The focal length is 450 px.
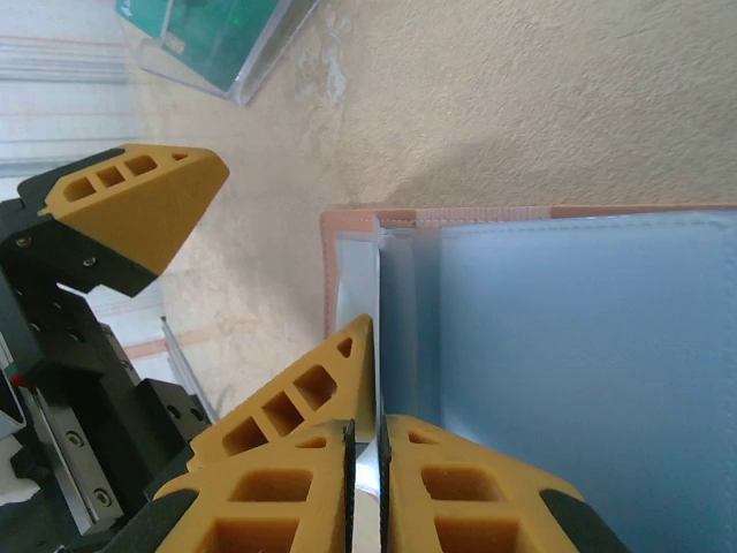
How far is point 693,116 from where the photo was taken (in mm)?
67

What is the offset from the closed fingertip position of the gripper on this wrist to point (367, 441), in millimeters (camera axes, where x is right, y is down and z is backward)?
(0, 17, -43)

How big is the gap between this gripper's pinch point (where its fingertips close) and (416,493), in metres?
0.03

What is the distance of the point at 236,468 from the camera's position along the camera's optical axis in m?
0.07

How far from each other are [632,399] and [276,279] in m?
0.18

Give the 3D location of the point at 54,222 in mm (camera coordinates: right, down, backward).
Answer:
(-110, -18, -158)

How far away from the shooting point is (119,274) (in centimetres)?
19.2

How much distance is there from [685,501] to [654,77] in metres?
0.07

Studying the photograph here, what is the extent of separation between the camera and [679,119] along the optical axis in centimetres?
6.9

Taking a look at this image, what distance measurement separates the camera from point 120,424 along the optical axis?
0.472 feet

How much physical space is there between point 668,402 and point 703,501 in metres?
0.02

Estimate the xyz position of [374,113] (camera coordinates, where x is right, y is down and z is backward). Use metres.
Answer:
(0.003, -0.048, -0.136)

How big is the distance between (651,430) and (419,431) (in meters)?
0.04

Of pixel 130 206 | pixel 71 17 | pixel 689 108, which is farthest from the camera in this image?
pixel 71 17

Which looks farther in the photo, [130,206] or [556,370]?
[130,206]

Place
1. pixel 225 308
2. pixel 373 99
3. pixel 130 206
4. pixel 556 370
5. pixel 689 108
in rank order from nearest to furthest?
pixel 689 108
pixel 556 370
pixel 373 99
pixel 130 206
pixel 225 308

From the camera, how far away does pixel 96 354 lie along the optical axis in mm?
156

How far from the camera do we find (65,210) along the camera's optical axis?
0.522ft

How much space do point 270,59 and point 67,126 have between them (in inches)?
22.06

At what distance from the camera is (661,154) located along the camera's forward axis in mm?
72

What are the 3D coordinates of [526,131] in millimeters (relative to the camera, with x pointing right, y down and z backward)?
(33, -29, -92)

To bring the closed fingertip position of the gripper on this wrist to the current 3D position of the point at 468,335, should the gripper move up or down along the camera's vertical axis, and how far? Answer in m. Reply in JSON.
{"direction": "up", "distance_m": 0.018}

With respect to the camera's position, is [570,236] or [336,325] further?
[336,325]

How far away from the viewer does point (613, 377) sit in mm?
81

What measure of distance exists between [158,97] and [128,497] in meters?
0.38

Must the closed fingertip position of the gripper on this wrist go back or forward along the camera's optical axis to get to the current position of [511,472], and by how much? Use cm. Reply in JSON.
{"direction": "back", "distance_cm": 2.6}
